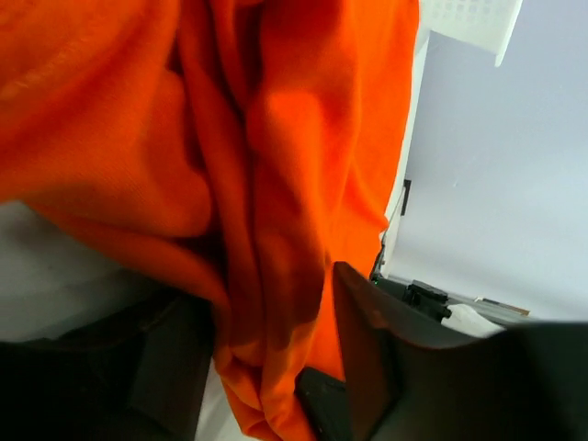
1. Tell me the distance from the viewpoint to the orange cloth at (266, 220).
~10.7 cm
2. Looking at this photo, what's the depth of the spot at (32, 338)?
~8.3 cm
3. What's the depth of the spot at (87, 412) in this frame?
~5.7 cm
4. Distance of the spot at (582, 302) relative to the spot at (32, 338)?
~102.1 cm
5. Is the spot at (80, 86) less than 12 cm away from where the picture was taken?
Yes
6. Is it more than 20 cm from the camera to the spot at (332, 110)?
No
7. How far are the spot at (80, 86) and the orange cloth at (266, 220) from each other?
~5.7 cm
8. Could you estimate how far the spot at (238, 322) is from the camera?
~12.0 cm
